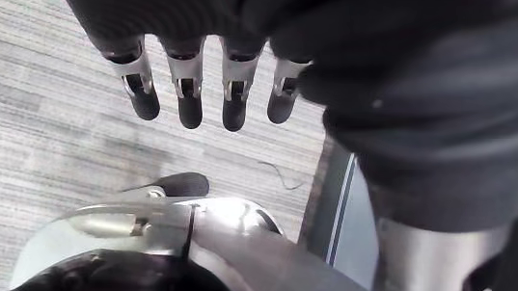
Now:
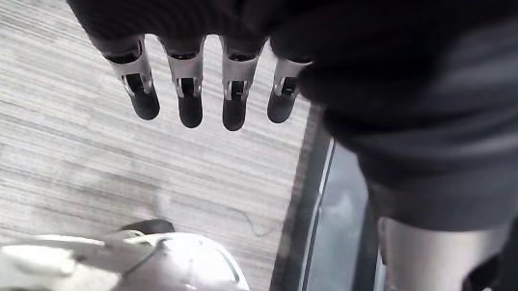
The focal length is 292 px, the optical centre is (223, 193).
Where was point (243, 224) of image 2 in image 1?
[274, 177]
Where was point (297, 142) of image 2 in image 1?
hidden
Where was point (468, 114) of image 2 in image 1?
on the gripper
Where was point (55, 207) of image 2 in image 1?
[95, 159]
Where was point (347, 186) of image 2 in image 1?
hidden
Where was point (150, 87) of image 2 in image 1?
on the gripper
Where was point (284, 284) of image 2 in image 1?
[313, 235]
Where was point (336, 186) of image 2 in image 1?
hidden
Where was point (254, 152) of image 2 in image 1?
hidden
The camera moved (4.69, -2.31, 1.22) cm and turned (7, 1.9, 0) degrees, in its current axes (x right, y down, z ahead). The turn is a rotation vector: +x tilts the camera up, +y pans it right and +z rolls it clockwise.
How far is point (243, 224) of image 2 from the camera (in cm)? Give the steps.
In image 1: (274, 177)
Lens distortion: small
Without the rotation = (274, 177) rotated by (-7, -1.9, 0) degrees = (264, 213)
Disparity in x = 264 − 243 = 21 px
Pixels from centre = 264 − 223 = 41 px
Depth = (focal length × move right − pixels from centre × move ahead) ÷ disparity = (292 × 4.69 − 41 × 1.22) ÷ 21 = (1369.48 − 50.02) ÷ 21 = 1319.46 ÷ 21 = 62.8 cm
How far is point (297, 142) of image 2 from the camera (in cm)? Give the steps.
In image 1: hidden, so can't triangulate
Estimated depth ≈ 67.6 cm
